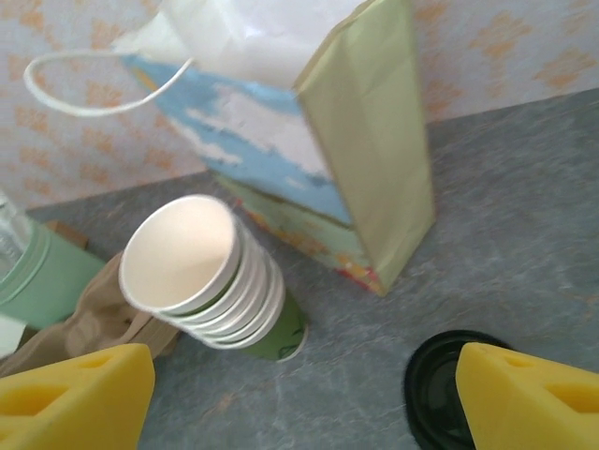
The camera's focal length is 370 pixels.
The camera is separated from point [125, 428] by 8.0 centimeters.
Seen from the camera, point [501, 273] lies at a depth of 35.6 centimeters.
Looking through the camera, point [438, 376] is about 28.7 centimeters away.
